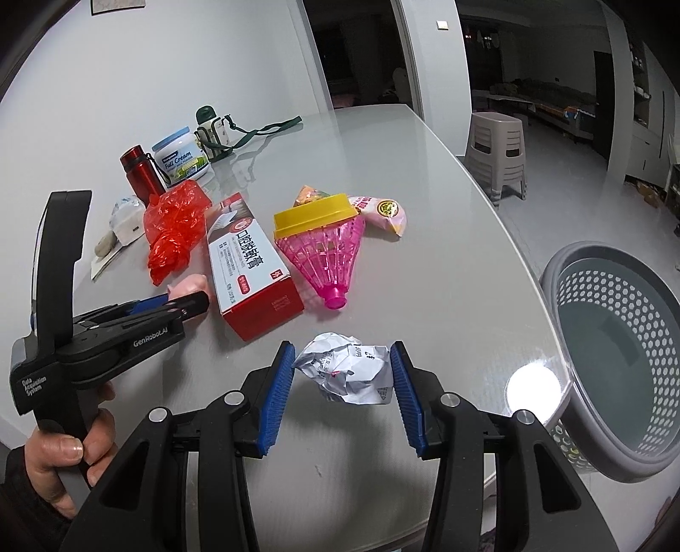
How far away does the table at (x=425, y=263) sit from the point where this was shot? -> ~19.8cm
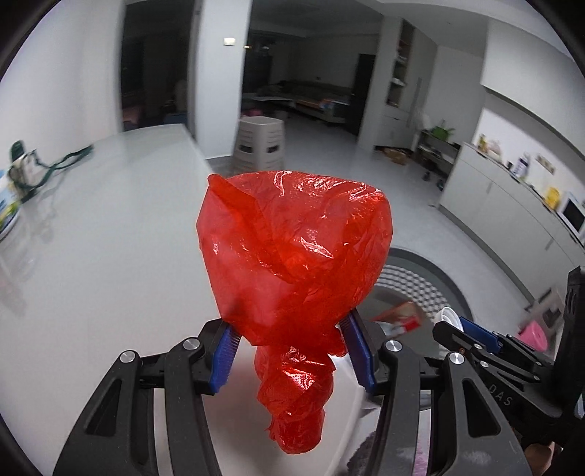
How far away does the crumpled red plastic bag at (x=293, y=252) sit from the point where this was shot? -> ~8.6cm
